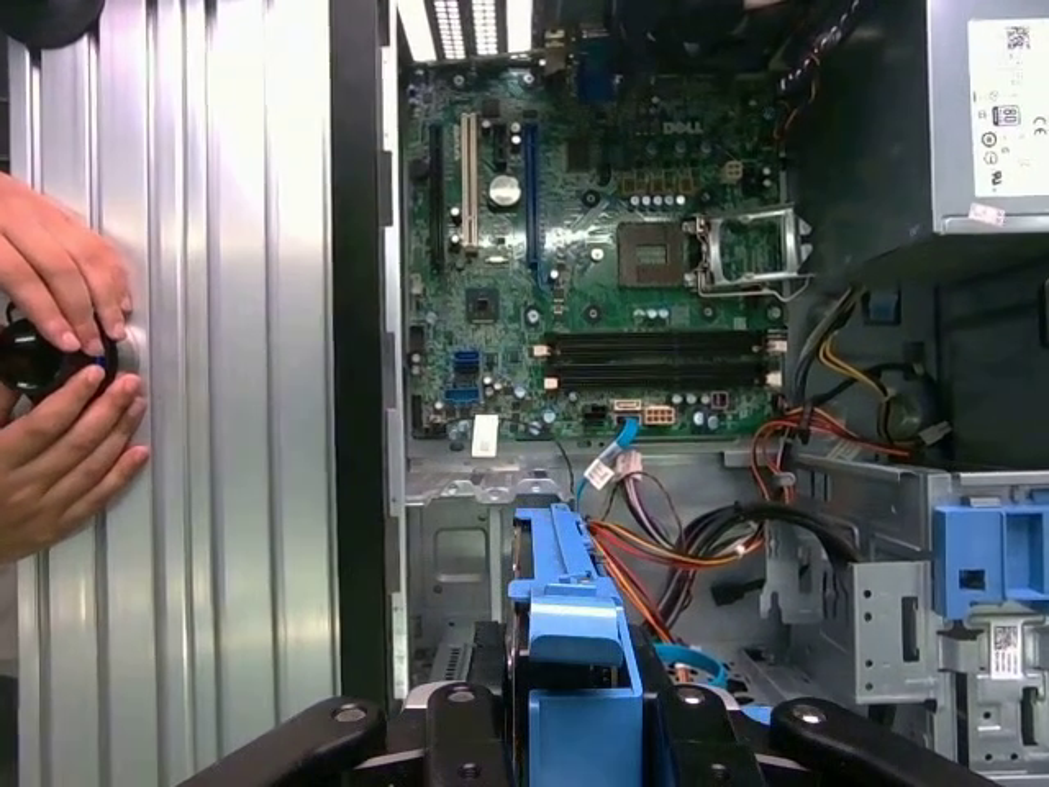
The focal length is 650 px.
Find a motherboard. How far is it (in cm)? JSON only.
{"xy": [566, 318], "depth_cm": 42.0}
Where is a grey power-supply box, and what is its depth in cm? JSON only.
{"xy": [920, 143], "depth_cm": 28.8}
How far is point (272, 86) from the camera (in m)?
0.44
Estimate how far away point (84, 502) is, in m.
0.42
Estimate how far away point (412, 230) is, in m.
0.42
